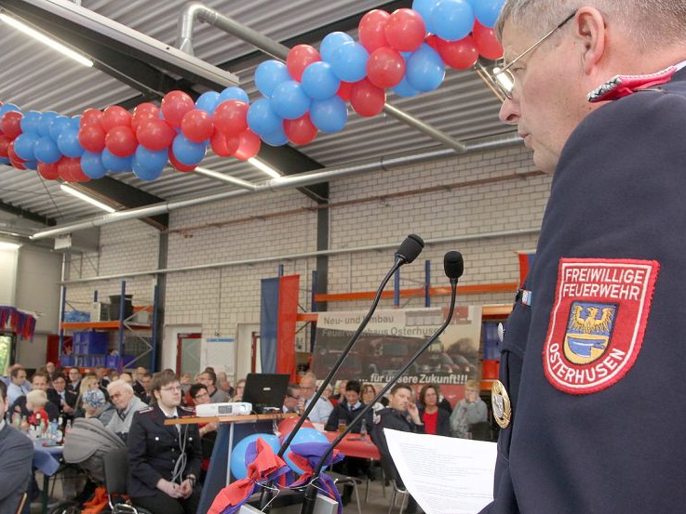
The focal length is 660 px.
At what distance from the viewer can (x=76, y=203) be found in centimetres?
1740

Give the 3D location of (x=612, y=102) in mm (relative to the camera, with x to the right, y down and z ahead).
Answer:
(219, -126, 546)

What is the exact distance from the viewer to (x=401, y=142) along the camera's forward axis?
473 inches

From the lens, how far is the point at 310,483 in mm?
1907

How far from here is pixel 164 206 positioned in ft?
46.2

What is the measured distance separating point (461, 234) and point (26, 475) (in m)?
9.31

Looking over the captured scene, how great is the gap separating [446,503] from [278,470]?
3.94ft

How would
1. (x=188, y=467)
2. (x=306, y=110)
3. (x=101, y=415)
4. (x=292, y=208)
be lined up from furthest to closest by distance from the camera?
(x=292, y=208) → (x=101, y=415) → (x=188, y=467) → (x=306, y=110)

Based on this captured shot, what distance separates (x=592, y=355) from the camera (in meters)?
0.48

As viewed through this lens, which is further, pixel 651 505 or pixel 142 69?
pixel 142 69

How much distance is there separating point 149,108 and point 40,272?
16086 mm

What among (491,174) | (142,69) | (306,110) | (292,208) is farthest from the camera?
(292,208)

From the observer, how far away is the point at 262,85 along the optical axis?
14.9 ft

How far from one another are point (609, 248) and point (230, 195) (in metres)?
13.0

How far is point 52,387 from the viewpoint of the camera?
10190mm

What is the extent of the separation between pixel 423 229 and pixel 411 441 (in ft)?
36.8

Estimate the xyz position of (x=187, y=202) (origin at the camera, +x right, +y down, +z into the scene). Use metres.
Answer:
(-3.27, -1.15, 13.69)

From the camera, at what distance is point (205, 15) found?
274 inches

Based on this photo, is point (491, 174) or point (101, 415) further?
point (491, 174)

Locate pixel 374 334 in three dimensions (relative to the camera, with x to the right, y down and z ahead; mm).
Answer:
(517, 1276, 10901)

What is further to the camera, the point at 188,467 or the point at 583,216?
the point at 188,467

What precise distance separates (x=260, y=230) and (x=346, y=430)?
13654 mm

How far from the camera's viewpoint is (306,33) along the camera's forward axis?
8659 mm
